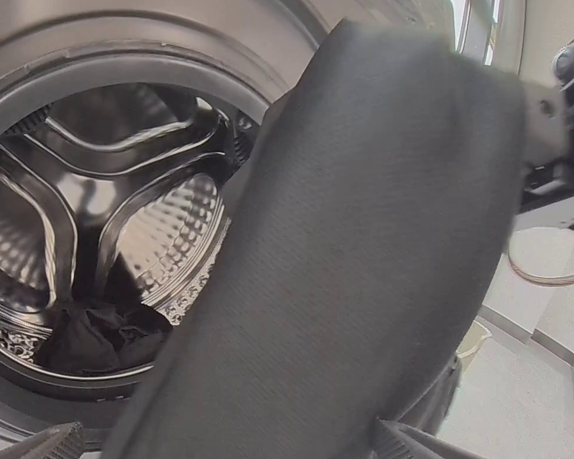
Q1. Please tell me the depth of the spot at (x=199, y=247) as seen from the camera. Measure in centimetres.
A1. 57.4

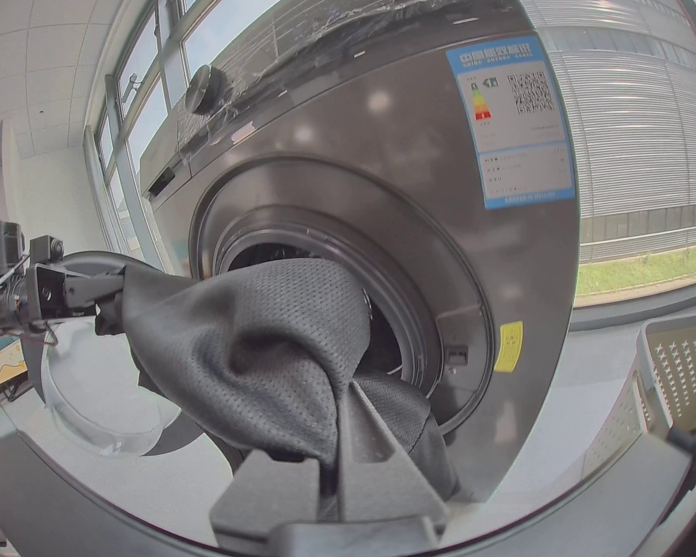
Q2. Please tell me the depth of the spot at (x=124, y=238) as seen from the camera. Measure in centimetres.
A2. 209.2

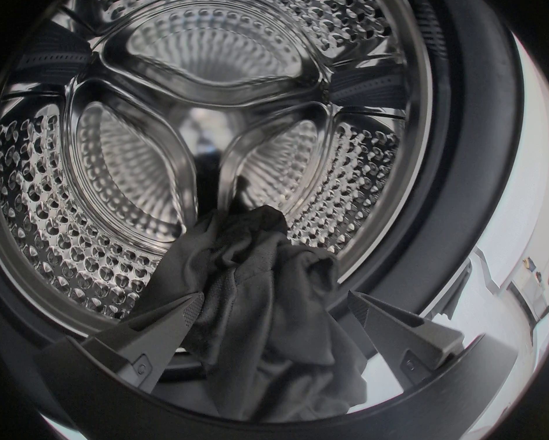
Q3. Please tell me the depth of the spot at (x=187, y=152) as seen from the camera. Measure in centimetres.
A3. 18.1

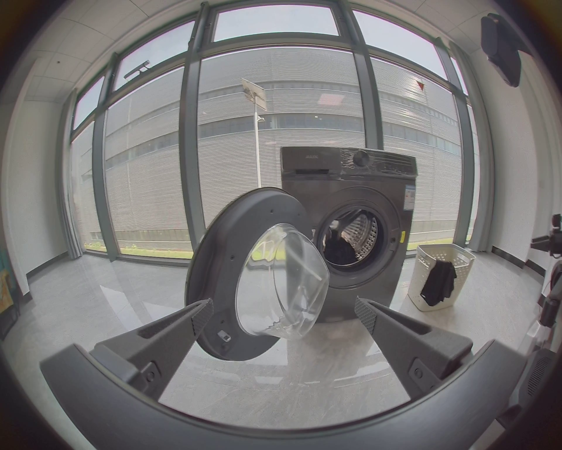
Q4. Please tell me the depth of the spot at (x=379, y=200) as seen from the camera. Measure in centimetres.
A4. 53.8

